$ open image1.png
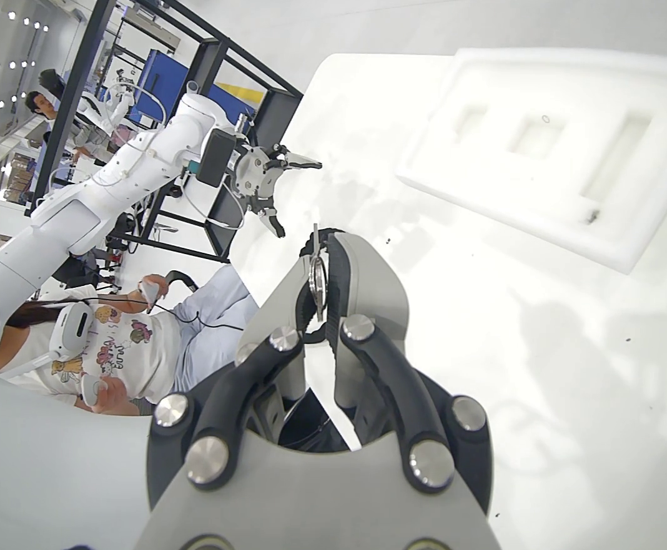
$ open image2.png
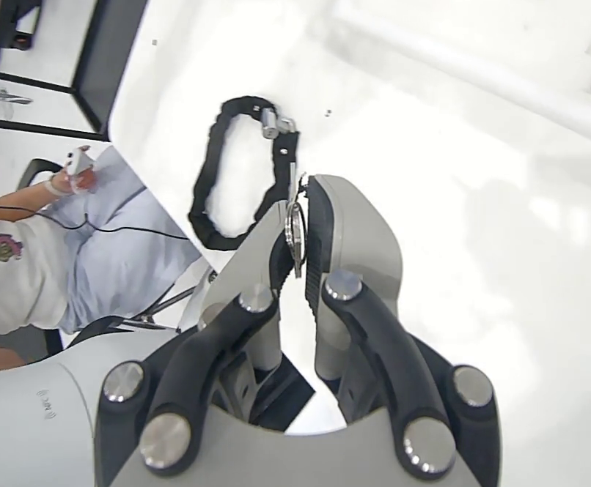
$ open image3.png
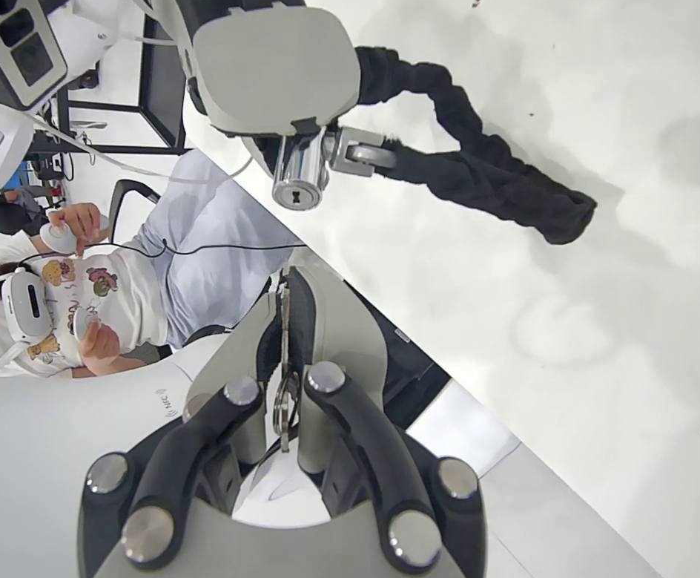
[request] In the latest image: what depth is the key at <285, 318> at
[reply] ~0.11 m
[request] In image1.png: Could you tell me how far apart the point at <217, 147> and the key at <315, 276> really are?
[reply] ~0.32 m
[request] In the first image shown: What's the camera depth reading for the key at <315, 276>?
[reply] ~0.11 m
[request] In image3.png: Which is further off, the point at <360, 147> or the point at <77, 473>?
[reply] the point at <77, 473>
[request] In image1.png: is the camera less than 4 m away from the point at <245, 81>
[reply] yes
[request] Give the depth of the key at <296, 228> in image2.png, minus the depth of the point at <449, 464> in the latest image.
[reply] 0.03 m
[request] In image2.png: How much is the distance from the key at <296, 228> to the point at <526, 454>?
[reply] ~0.36 m
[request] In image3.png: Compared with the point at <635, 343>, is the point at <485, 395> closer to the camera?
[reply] no
